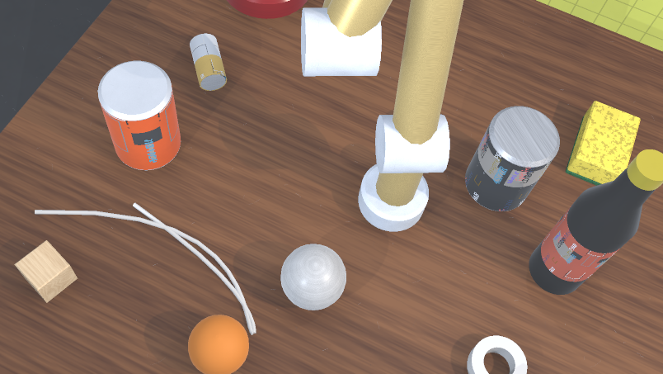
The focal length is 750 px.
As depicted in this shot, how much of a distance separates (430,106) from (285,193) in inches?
9.06

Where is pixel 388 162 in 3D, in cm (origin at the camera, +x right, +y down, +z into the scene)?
(5.4, -2.3, 70.7)

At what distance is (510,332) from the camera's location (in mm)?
785

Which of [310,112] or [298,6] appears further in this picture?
[298,6]

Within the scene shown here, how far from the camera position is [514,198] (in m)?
0.820

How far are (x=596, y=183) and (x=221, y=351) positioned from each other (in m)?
0.476

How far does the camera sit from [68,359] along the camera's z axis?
73.2 cm

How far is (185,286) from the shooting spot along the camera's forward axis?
2.551ft

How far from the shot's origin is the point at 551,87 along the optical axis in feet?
3.086

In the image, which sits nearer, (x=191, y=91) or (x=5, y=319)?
(x=5, y=319)

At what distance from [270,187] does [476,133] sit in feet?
0.846

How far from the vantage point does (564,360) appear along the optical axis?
776 mm

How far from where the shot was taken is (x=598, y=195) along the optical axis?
67.9 cm

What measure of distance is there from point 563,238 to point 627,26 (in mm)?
482

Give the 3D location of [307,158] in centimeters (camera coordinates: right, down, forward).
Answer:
(-2.8, -3.2, 86.2)

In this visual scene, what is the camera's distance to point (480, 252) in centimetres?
82.6

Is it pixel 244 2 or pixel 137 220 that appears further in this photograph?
pixel 244 2

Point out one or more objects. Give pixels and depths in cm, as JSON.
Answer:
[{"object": "battery", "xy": [208, 62], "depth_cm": 87.3}, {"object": "ball", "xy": [313, 276], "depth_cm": 72.6}]
